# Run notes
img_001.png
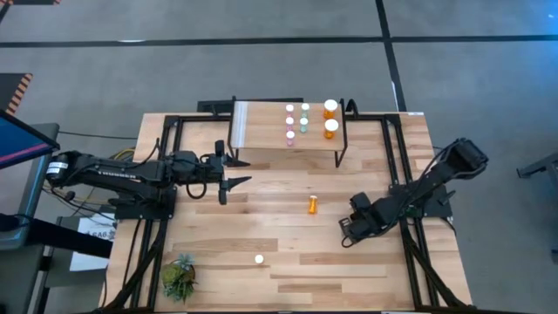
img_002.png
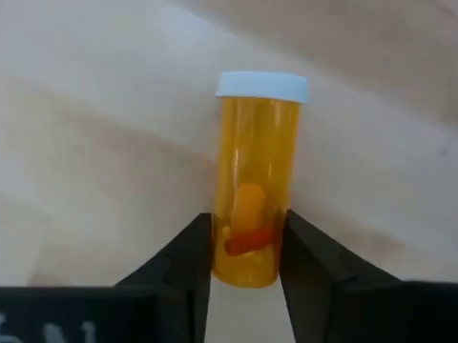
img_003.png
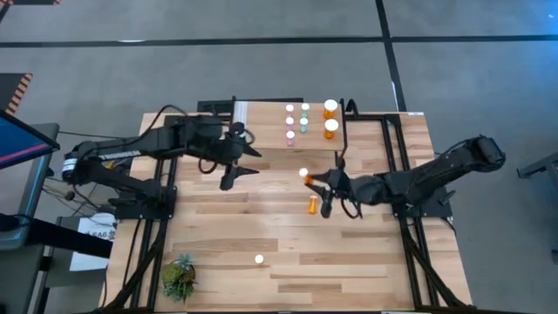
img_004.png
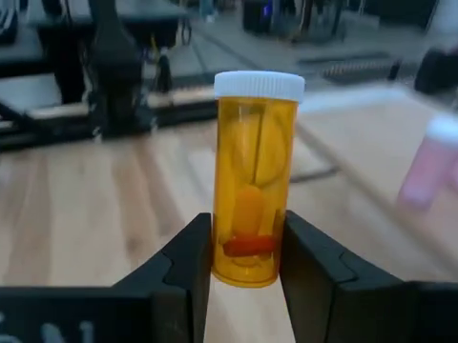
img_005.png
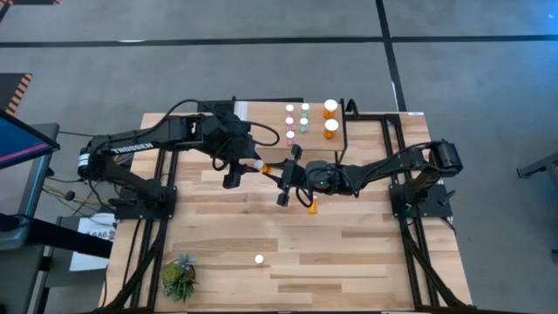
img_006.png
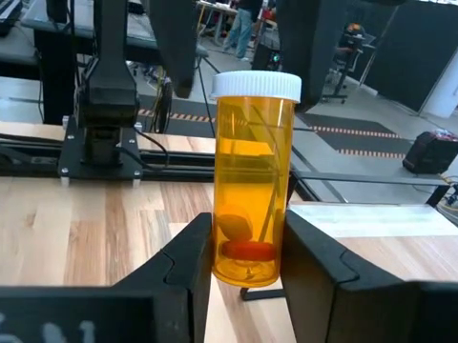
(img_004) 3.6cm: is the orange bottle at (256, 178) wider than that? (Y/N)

N

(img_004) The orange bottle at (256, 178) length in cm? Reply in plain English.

Roughly 6.4cm at its longest.

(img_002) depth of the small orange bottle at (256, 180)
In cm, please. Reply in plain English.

Close to 8.9cm.

